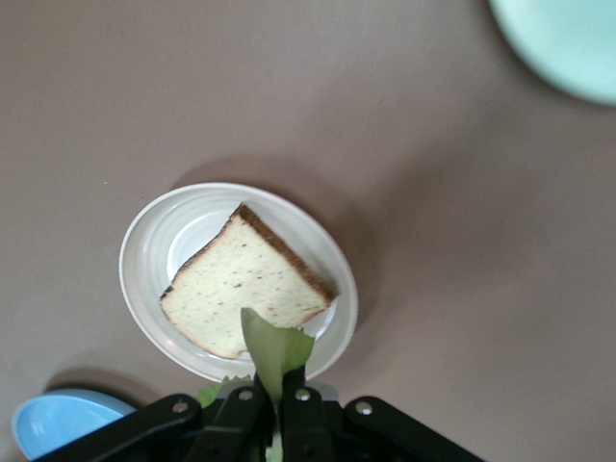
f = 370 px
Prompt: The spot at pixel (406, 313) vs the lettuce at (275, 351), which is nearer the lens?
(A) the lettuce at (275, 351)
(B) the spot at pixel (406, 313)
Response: A

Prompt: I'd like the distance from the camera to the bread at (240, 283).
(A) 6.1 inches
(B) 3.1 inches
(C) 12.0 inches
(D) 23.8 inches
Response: C

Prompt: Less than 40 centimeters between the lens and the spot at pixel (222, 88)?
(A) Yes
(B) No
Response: A

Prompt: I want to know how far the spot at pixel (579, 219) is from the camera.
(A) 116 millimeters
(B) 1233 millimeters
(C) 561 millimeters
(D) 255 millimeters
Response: D

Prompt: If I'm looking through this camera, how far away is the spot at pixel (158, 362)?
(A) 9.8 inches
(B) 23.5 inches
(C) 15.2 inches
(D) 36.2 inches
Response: C

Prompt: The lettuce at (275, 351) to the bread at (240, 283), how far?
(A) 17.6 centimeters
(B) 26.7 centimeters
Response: A

